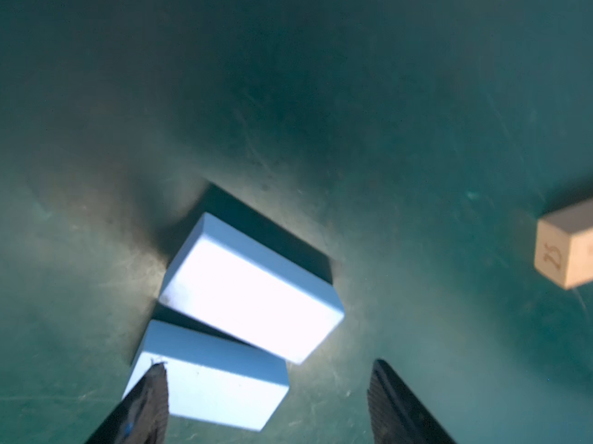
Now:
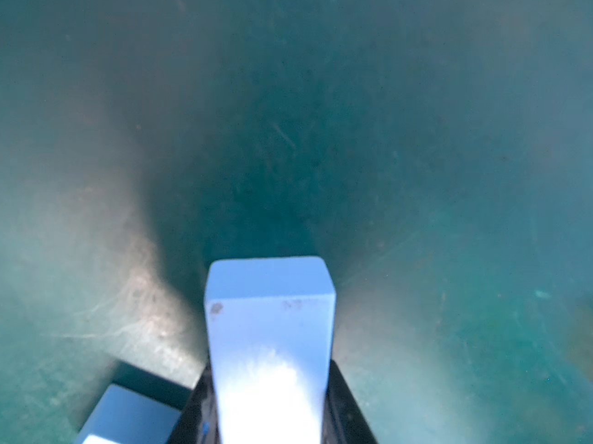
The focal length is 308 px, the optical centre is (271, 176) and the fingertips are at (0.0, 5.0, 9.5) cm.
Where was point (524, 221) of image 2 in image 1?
[445, 139]
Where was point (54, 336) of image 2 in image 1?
[103, 286]
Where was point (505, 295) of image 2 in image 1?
[444, 200]
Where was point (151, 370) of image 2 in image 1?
[176, 308]
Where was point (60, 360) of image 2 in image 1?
[110, 305]
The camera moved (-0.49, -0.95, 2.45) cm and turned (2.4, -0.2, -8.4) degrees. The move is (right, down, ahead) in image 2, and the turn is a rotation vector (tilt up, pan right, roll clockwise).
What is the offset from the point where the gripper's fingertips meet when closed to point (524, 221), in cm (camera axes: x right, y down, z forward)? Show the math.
Same point in image 1: (445, 139)
Lens distortion: small
With the camera's turn undone = (445, 139) rotated by (-2.4, 0.2, 8.4) degrees = (449, 178)
Shift in x = 449 - 524 = -75 px
Pixels from centre = 449 - 271 = 178 px
Depth = (focal length * move right - pixels from centre * move ahead) / shift = (308 * (-0.49) - 178 * 2.45) / (-75) = (-150.92 - 436.1) / (-75) = -587.02 / (-75) = 7.8 cm
Right of the camera = (x - centre x) * depth / focal length = (524 - 271) * 7.8 / 308 = 6.4 cm
Down from the camera = (y - centre y) * depth / focal length = (221 - 176) * 7.8 / 308 = 1.1 cm
From the fingertips = (right, down, depth) - fingertips = (6.4, 1.1, 7.8) - (0.0, 5.0, 9.5) = (6.4, -3.9, -1.7) cm
Between the fingers? no
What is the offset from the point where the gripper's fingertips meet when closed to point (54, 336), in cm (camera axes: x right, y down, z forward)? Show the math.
Same point in image 1: (103, 286)
Lens distortion: small
With the camera's turn undone = (103, 286) rotated by (-2.4, 0.2, 8.4) degrees = (87, 274)
Shift in y = 274 - 336 = -62 px
Pixels from centre = 274 - 176 = 98 px
Depth = (focal length * move down - pixels from centre * move ahead) / shift = (308 * (-0.95) - 98 * 2.45) / (-62) = (-292.6 - 240.1) / (-62) = -532.7 / (-62) = 8.6 cm
Right of the camera ≈ -6.1 cm
Down from the camera ≈ 4.2 cm
From the fingertips = (right, down, depth) - fingertips = (-6.1, 4.2, 8.6) - (0.0, 5.0, 9.5) = (-6.1, -0.8, -0.9) cm
Between the fingers? no
